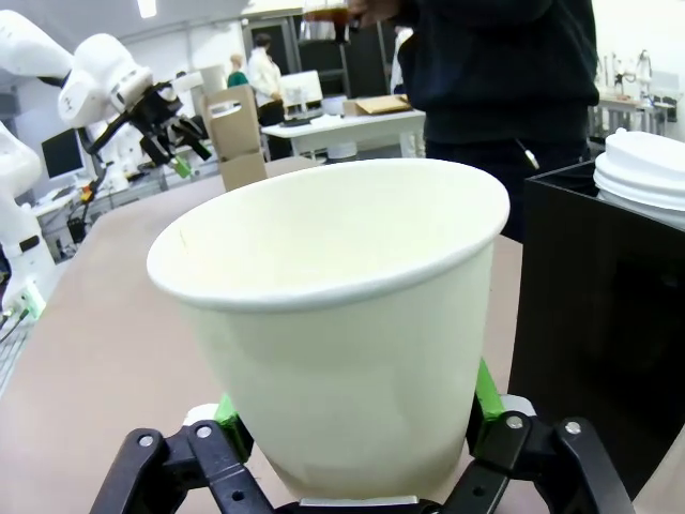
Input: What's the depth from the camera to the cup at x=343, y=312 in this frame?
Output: around 6.2 centimetres
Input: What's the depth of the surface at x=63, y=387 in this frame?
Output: around 29.6 centimetres
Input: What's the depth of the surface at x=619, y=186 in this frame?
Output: around 13.9 centimetres
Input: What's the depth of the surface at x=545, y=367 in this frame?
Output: around 18.4 centimetres
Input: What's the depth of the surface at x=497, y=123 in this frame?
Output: around 49.9 centimetres
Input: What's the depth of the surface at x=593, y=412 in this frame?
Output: around 15.6 centimetres
